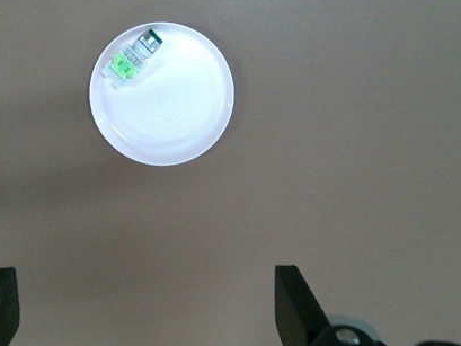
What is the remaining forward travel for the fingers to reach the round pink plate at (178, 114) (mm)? approx. 415 mm
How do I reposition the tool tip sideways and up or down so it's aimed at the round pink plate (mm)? right: 19 mm / up: 12 mm
